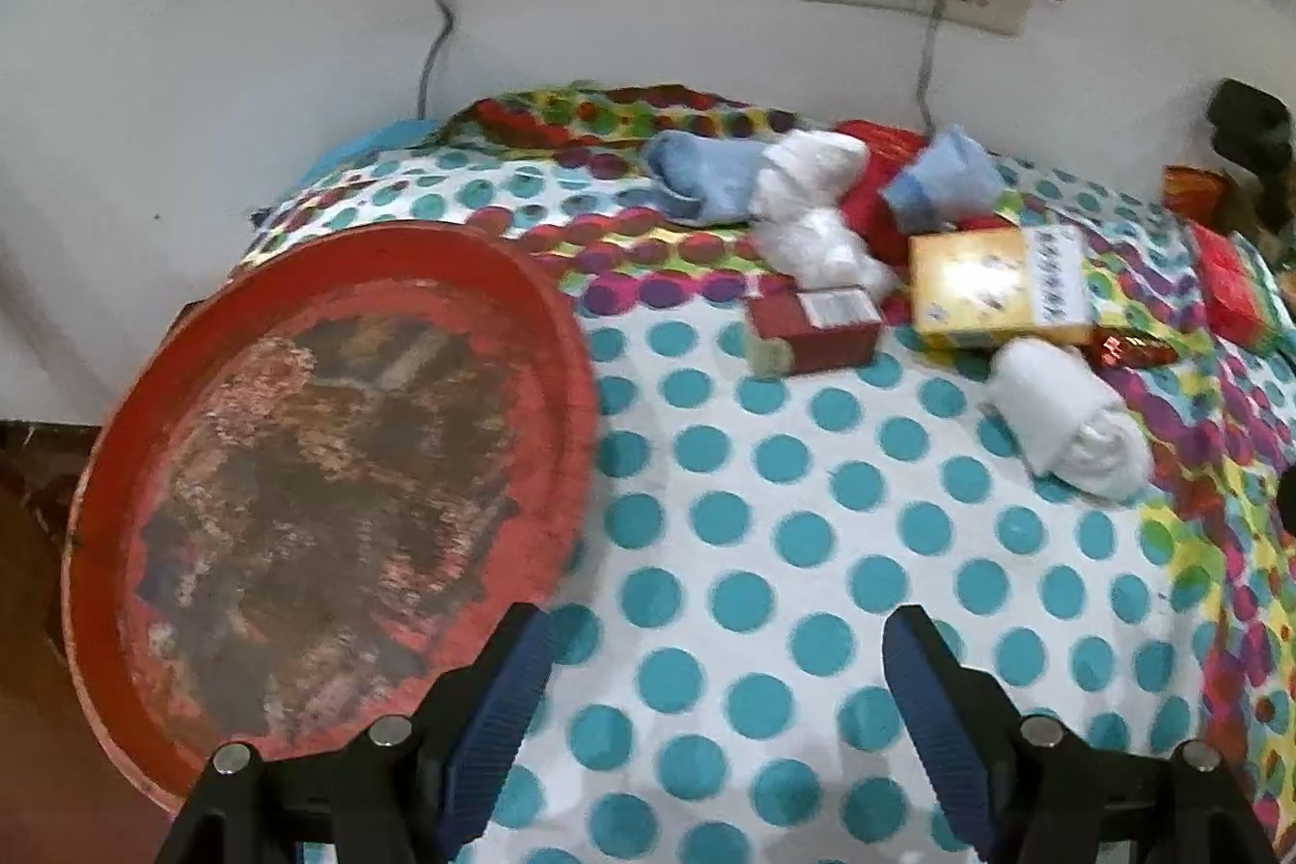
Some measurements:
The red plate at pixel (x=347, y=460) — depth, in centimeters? 25.0 cm
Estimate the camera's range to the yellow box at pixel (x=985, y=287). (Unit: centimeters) 25.0 cm
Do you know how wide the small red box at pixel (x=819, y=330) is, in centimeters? 3.7 cm
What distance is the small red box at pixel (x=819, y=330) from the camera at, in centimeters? 25.8 cm
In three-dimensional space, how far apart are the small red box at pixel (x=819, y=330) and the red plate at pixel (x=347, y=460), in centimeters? 23.4 cm
